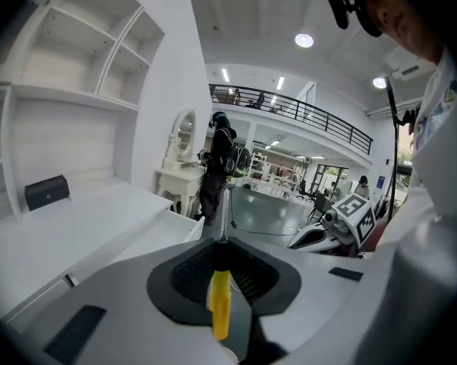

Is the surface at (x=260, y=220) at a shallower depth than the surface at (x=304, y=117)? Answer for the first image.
yes
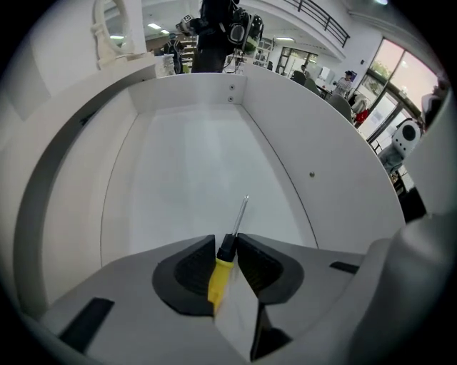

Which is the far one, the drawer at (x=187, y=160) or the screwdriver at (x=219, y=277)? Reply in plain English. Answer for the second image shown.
The drawer is further.
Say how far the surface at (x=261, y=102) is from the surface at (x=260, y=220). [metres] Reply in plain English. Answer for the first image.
The distance is about 4.0 metres.
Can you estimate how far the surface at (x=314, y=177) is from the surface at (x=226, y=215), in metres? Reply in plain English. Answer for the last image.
approx 0.1 metres
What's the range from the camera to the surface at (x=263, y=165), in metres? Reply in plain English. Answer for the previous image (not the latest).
Roughly 4.7 metres.
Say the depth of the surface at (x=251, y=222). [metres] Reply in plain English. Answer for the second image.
Approximately 0.1 metres.
